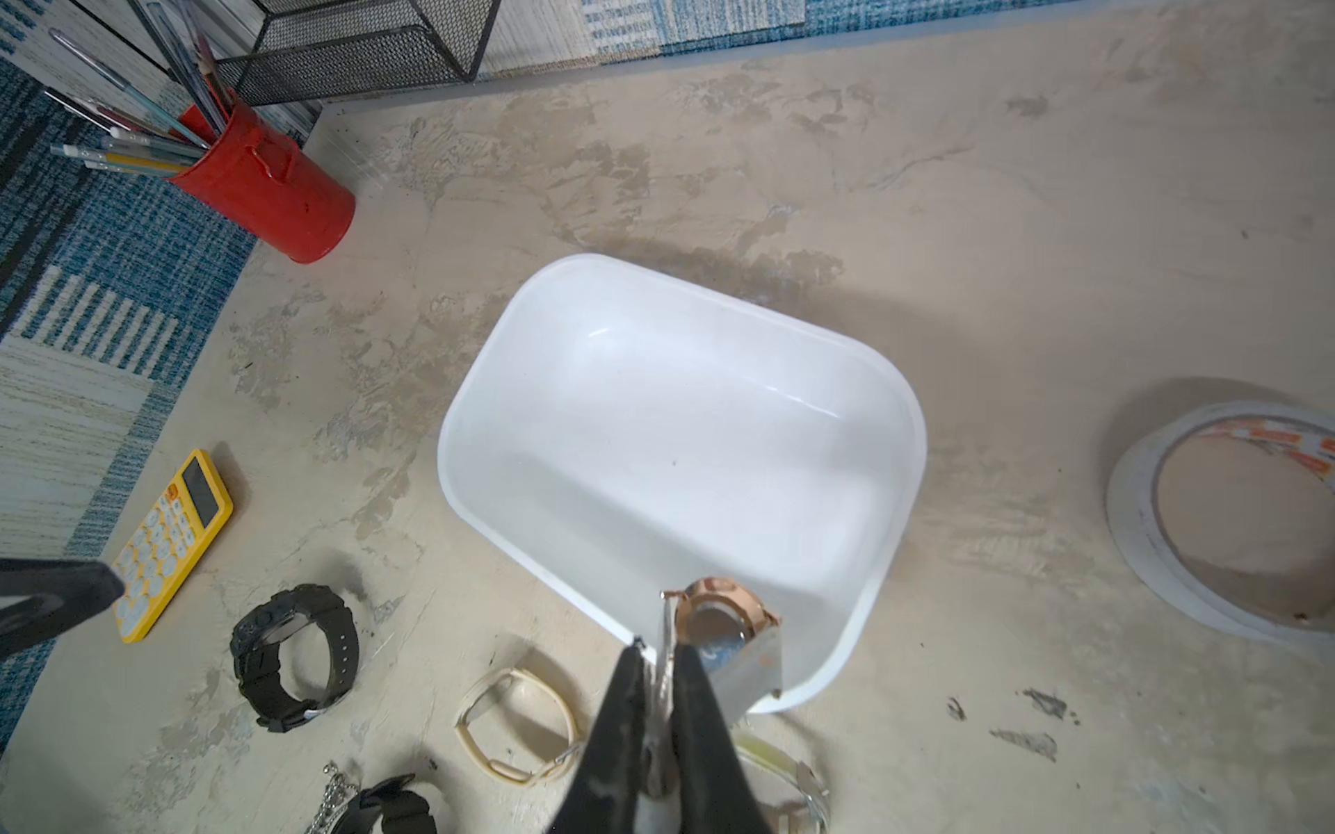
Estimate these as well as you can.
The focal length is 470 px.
Width of the white tub at (674,436) please. In centimeters, please. Tell me briefly.
The white tub at (674,436): about 16.5cm.
How far away from the viewer does the white tub at (674,436) sit? In centimeters, please. Tell me briefly.
Around 30.8cm.
how far away is the watch at (299,606) from the camera in this shot
In centimeters, please. Tell me briefly.
Somewhere near 31.3cm.
